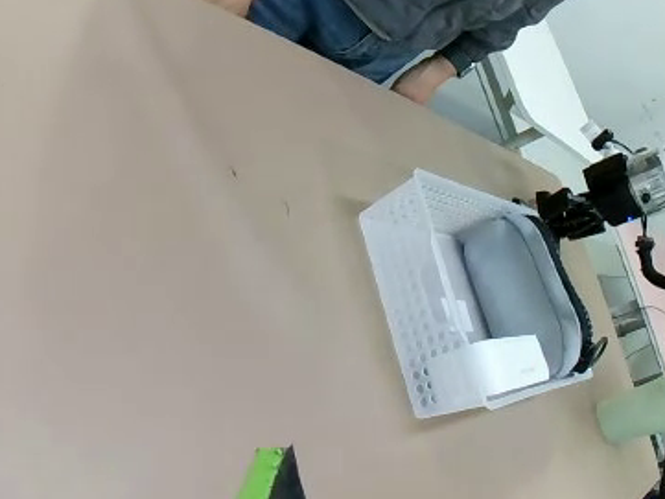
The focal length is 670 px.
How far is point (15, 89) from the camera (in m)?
0.336
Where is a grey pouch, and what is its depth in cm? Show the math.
Position in the image: (518, 278)
Edge pixels: (490, 222), (567, 375)
Span in pixels = sqrt((567 - 490)^2 + (375 - 222)^2) = 171 px
Actual span ≈ 18.5 cm
Depth = focal length * actual span / span in pixels = 670 * 18.5 / 171 = 72.5 cm
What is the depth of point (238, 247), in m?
0.460
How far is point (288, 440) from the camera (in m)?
0.427
